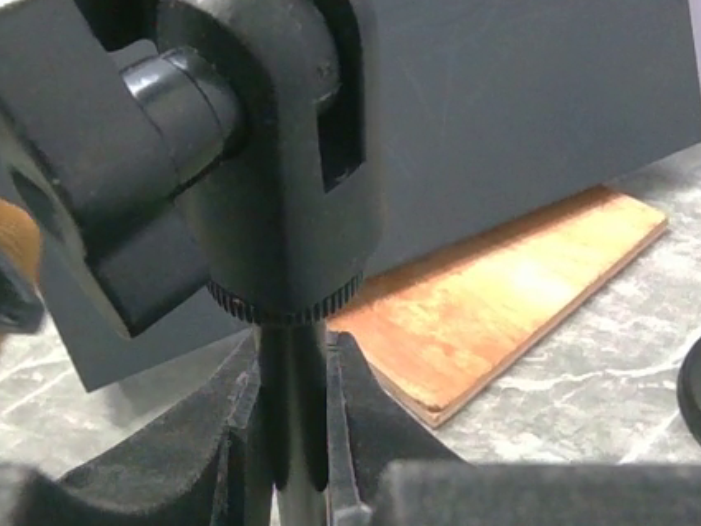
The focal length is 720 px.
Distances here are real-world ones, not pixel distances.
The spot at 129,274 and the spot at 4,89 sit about 2.3 cm from each other.
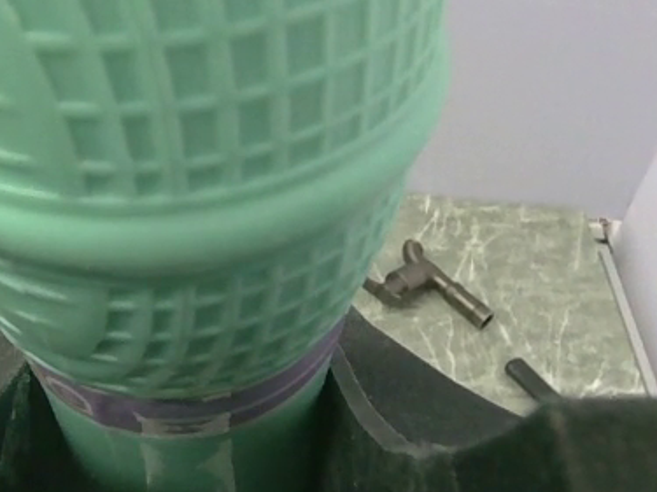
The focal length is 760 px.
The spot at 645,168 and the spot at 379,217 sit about 78.7 cm from each other.
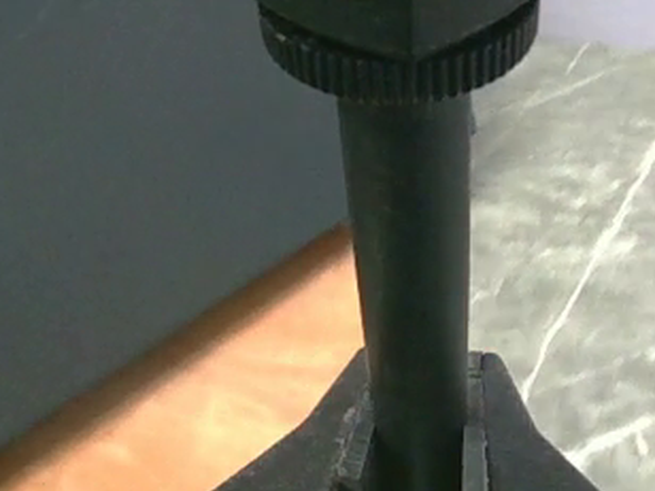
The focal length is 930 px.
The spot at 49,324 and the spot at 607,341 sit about 21.2 cm from each other.
